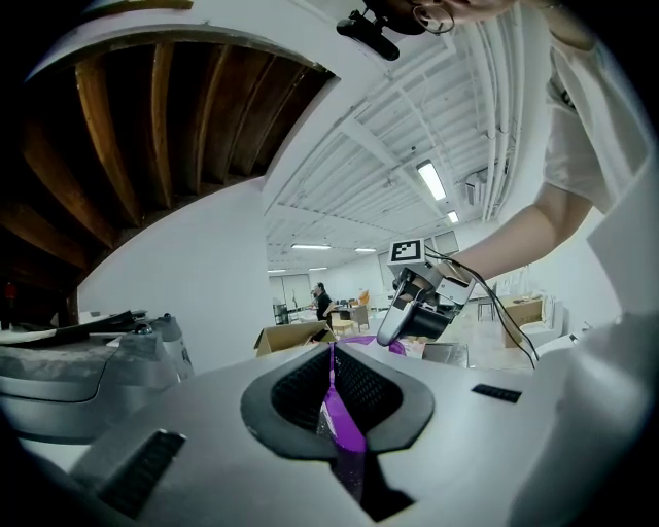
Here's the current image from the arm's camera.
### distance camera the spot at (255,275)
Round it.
147 cm

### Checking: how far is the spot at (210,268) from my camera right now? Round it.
114 cm

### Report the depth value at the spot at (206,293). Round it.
109 cm

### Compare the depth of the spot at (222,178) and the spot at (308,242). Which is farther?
the spot at (308,242)

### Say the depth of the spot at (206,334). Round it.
103 cm

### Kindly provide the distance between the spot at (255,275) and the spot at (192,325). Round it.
74 cm

